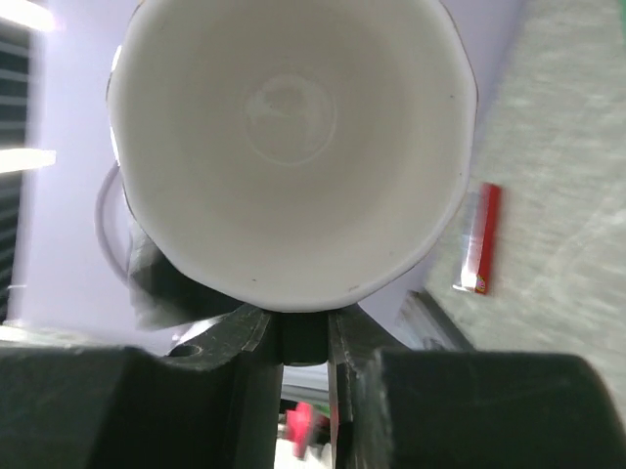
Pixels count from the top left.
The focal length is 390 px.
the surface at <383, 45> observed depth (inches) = 3.7
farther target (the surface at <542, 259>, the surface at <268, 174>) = surface at <542, 259>
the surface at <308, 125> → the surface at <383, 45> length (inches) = 1.2
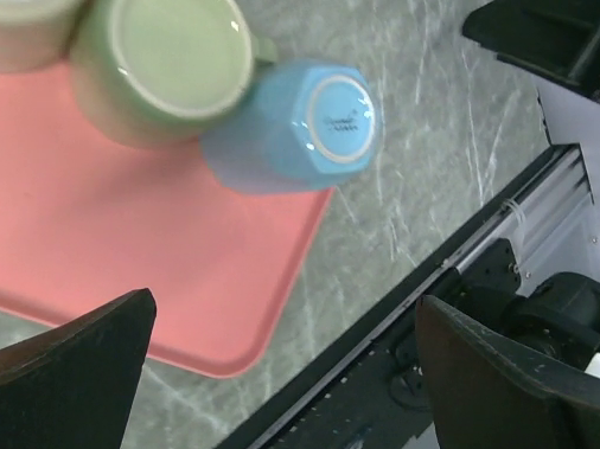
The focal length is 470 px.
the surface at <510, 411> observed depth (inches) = 3.1
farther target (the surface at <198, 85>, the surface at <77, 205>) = surface at <77, 205>
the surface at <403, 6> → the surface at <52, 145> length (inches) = 12.7
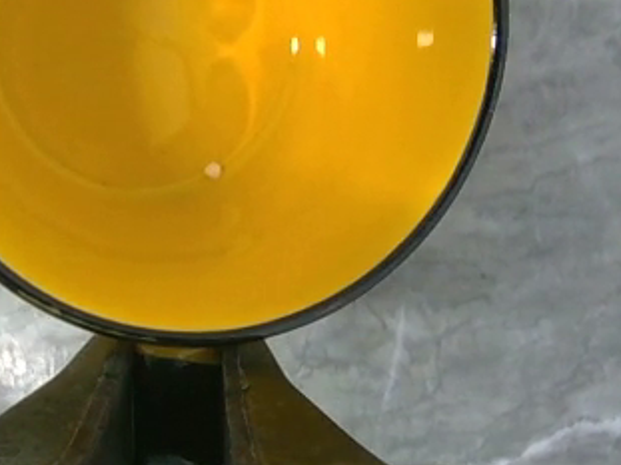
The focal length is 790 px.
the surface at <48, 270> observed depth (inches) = 4.3
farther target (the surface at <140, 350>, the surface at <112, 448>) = surface at <140, 350>
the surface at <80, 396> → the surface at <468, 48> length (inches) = 2.8
